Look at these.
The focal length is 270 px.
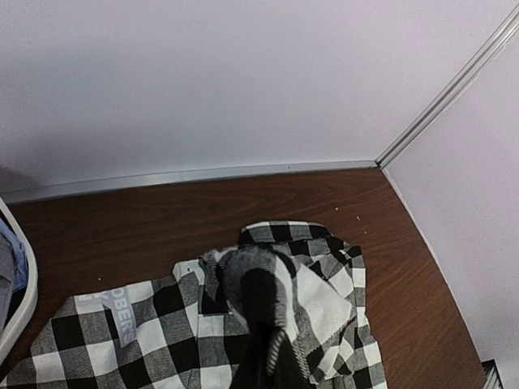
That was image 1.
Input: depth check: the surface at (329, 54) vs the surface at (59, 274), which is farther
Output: The surface at (329, 54).
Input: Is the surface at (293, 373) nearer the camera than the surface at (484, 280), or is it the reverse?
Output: The surface at (293, 373).
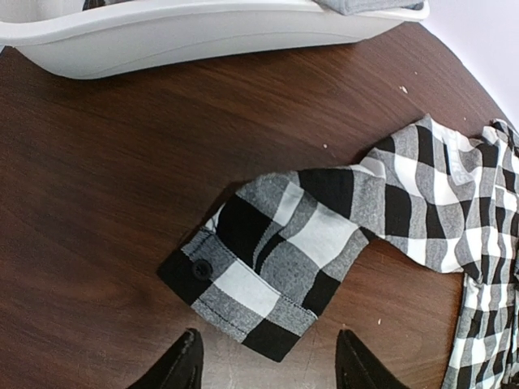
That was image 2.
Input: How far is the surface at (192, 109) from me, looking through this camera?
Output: About 17.3 cm.
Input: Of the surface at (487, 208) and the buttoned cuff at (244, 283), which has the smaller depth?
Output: The buttoned cuff at (244, 283).
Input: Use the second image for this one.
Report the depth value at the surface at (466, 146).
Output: About 27.3 cm.
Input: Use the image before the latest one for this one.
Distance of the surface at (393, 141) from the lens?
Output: About 72.0 cm.
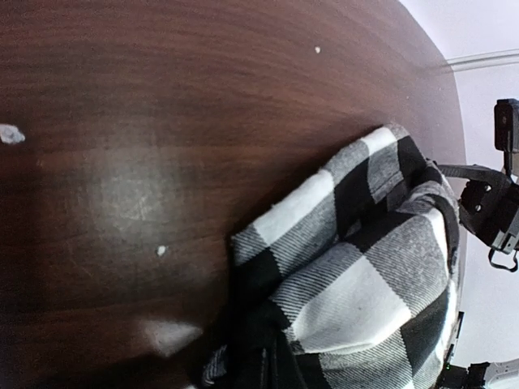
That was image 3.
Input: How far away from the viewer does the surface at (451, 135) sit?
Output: About 38.3 cm.
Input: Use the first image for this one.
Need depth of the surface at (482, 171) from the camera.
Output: About 53.3 cm.
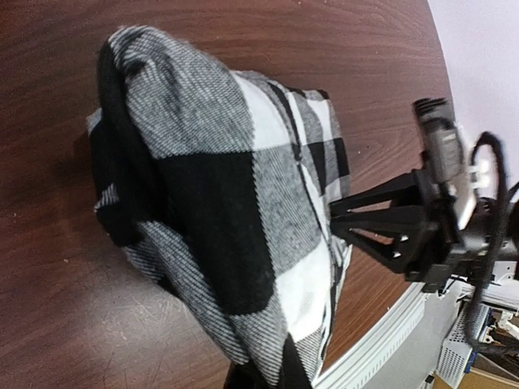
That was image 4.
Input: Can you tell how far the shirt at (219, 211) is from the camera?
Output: About 7.9 cm.
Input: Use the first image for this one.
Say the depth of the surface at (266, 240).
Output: About 41.7 cm.
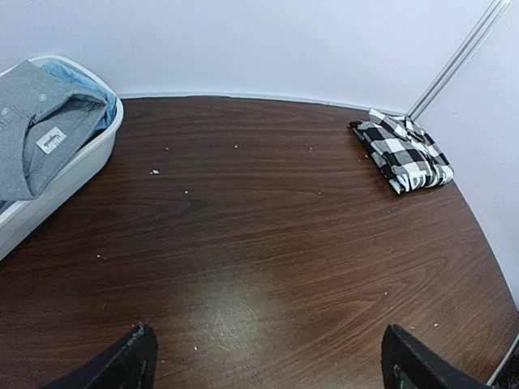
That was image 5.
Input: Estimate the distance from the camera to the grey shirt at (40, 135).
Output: About 22.3 cm.
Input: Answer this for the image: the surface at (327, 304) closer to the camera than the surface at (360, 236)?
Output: Yes.
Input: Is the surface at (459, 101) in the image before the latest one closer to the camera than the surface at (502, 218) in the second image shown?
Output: No.
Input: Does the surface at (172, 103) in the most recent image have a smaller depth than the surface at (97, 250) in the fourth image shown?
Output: No.
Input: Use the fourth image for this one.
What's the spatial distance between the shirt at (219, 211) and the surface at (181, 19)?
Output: About 19.3 cm.
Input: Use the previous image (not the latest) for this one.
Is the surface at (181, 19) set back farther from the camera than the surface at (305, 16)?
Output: No.
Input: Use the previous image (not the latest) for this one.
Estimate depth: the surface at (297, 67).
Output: About 25.4 cm.
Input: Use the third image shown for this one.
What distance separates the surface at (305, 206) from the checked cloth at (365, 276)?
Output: About 3.4 cm.
